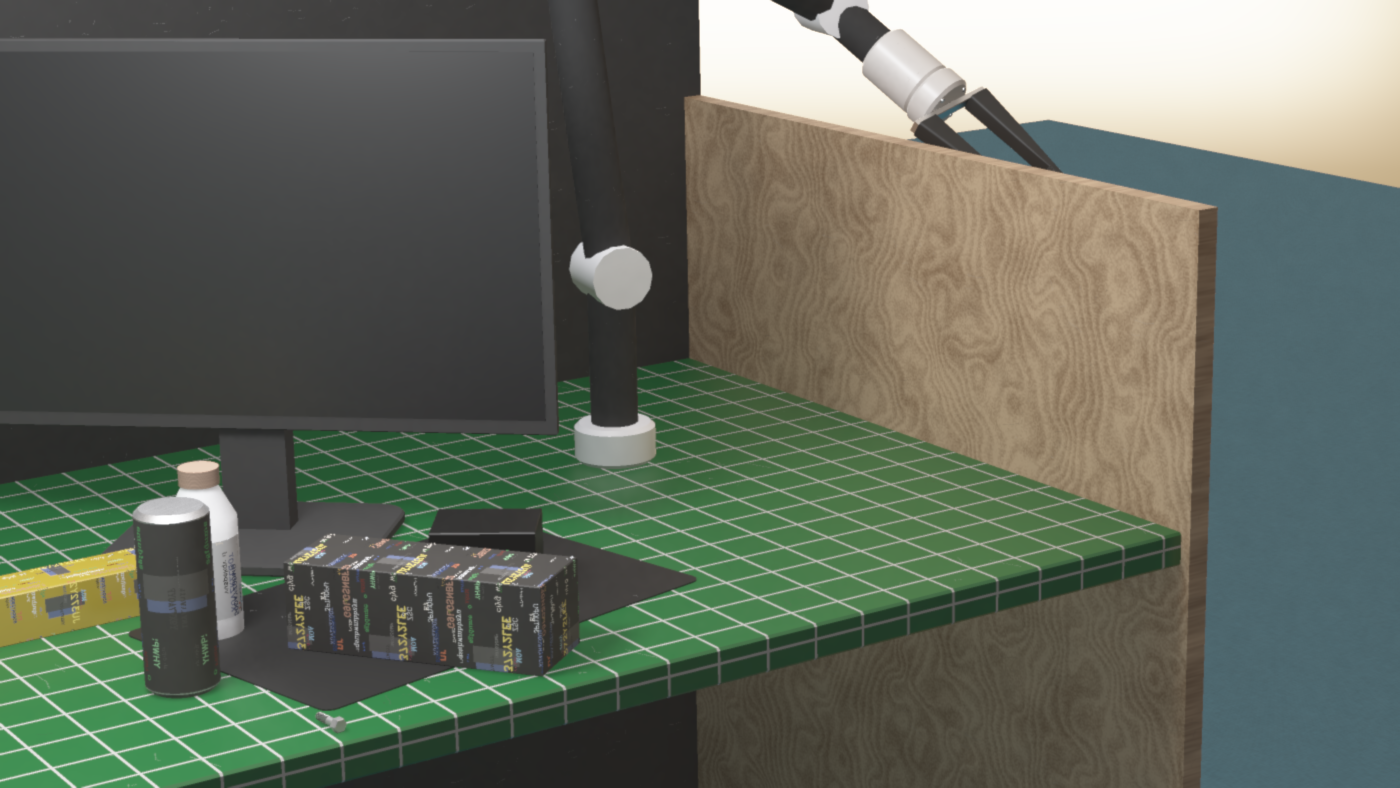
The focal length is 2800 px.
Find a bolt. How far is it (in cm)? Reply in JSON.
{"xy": [332, 722], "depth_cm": 189.8}
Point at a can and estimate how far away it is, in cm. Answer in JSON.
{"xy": [177, 597], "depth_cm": 194.3}
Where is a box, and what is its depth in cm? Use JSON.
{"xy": [433, 603], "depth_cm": 200.5}
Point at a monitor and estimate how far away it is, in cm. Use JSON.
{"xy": [277, 251], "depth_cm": 222.7}
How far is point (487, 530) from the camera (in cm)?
212.8
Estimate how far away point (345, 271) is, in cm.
222.4
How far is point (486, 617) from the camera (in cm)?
199.3
